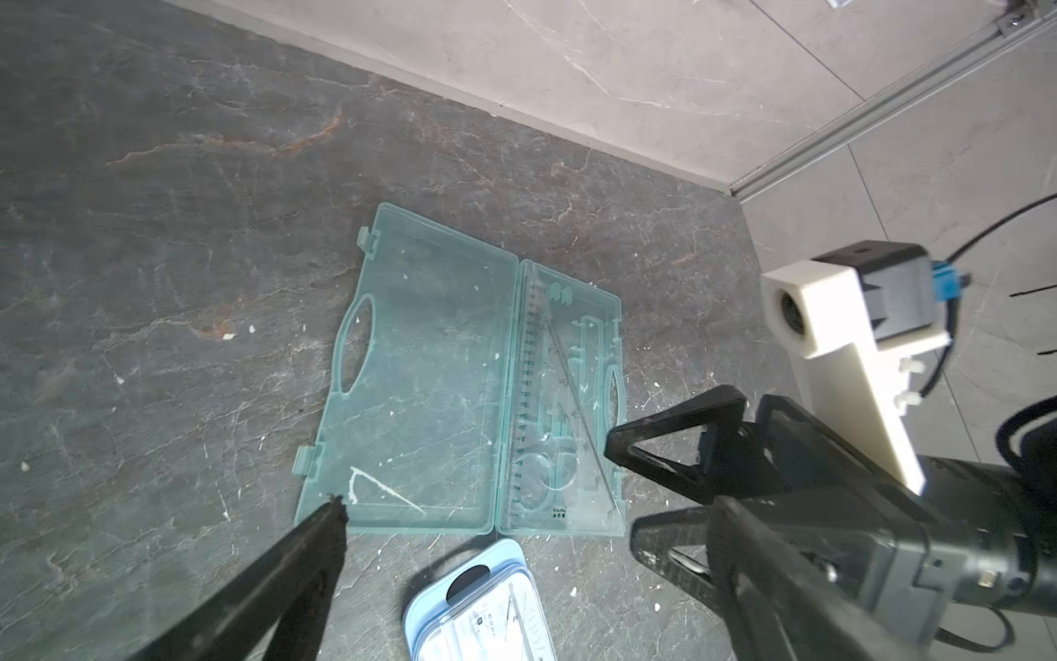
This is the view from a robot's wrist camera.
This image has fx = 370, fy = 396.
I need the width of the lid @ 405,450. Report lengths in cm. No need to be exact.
roughly 15 cm

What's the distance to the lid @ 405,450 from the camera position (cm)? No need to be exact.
Its depth is about 30 cm.

